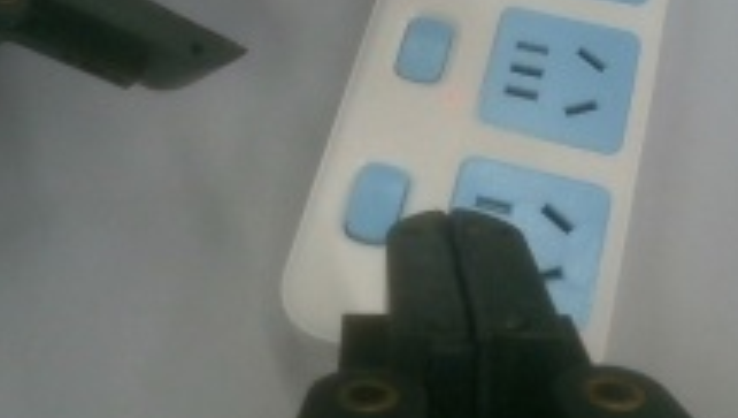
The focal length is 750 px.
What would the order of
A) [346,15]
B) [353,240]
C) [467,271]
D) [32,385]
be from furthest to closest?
1. [346,15]
2. [32,385]
3. [353,240]
4. [467,271]

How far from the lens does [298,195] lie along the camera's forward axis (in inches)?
7.92

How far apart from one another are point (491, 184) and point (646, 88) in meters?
0.045

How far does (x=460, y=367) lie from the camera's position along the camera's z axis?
7.9 cm

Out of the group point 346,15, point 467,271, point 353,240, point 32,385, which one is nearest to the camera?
point 467,271

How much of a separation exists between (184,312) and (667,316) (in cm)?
12.1

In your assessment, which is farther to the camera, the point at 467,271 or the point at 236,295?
the point at 236,295

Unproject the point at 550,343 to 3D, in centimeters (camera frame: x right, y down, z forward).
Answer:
(1.9, 1.4, 7.9)

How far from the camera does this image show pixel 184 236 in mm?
198

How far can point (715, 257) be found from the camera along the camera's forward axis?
0.189m

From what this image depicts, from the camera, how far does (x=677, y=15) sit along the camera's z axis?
21.6cm

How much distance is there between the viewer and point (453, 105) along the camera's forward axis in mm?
176

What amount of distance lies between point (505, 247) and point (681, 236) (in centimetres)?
10.9

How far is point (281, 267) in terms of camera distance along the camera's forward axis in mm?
194

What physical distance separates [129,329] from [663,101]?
15.5cm

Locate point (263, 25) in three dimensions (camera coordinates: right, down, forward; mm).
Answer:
(-31, -53, 221)

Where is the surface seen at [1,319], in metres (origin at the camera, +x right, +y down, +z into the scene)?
(-0.094, 0.028, 0.193)

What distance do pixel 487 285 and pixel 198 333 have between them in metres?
0.116

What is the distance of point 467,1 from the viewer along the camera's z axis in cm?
18.7

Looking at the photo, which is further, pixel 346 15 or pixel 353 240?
pixel 346 15

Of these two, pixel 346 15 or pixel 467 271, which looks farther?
pixel 346 15

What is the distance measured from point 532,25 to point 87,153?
0.124 meters

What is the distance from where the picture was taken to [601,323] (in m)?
0.156
